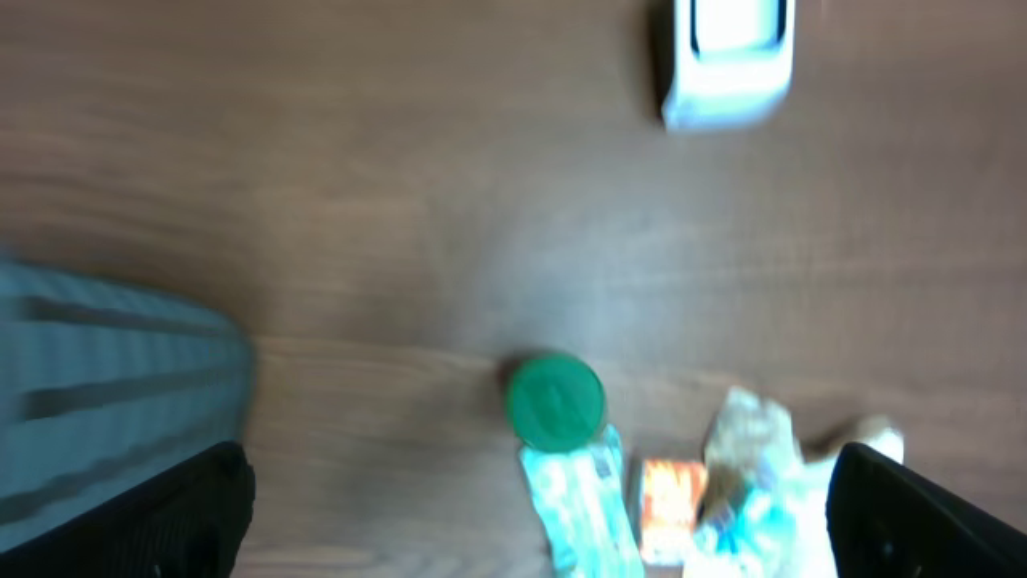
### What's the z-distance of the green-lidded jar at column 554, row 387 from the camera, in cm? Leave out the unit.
34.3

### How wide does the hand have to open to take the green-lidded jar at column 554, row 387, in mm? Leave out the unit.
65

